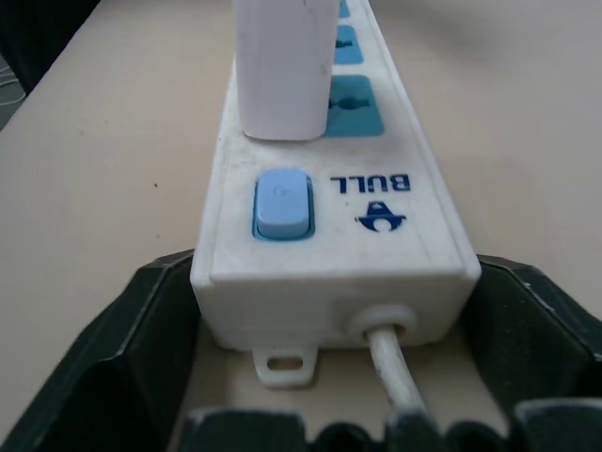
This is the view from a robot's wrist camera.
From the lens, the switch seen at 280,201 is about 7.7 centimeters away.
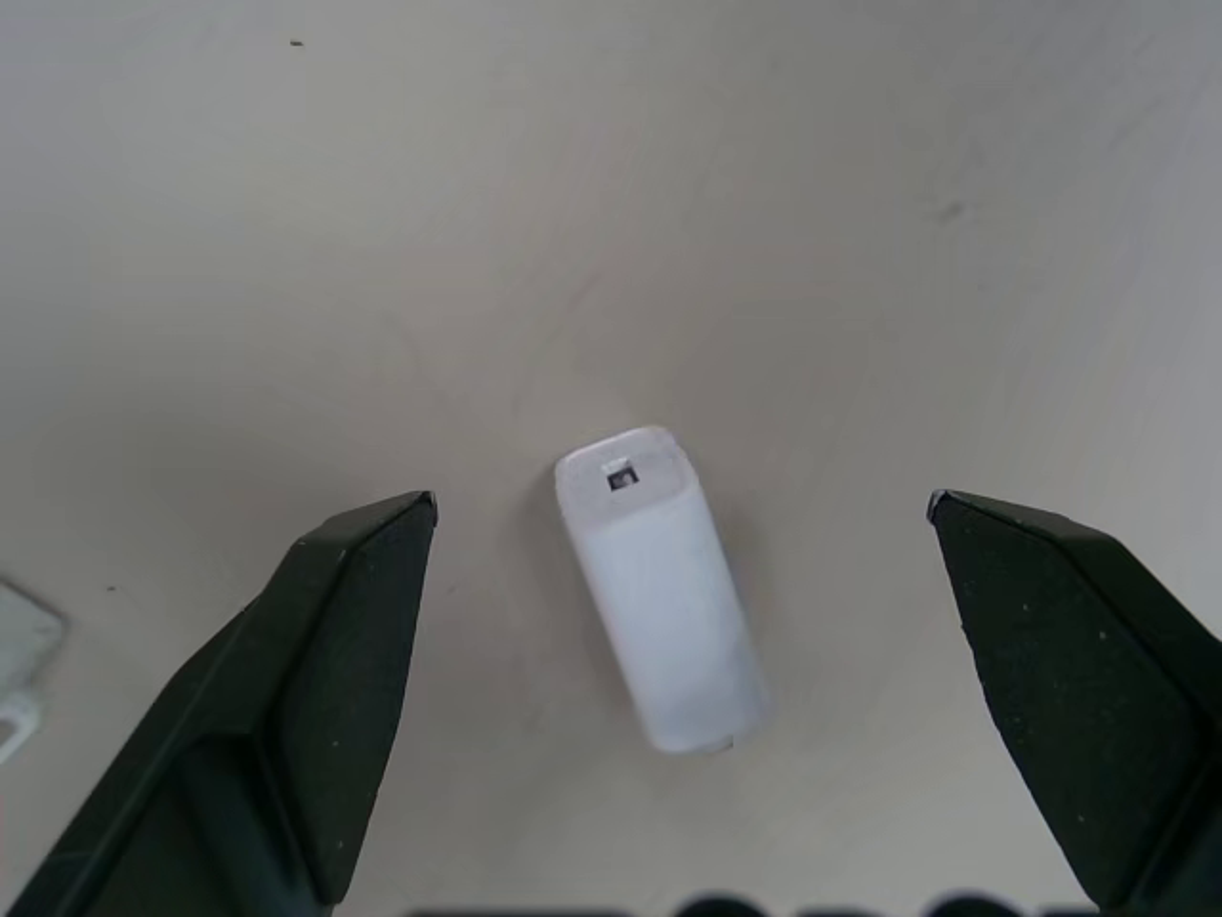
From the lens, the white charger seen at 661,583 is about 11.7 centimeters away.
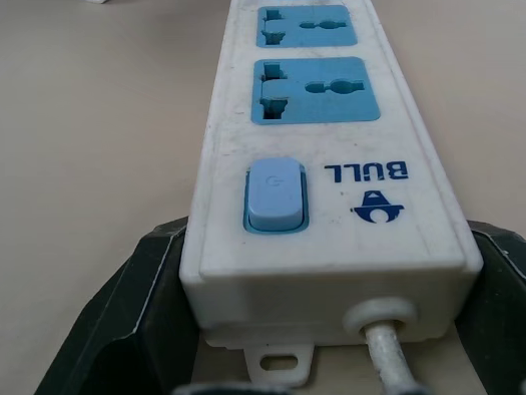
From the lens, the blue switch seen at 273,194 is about 7.5 centimeters away.
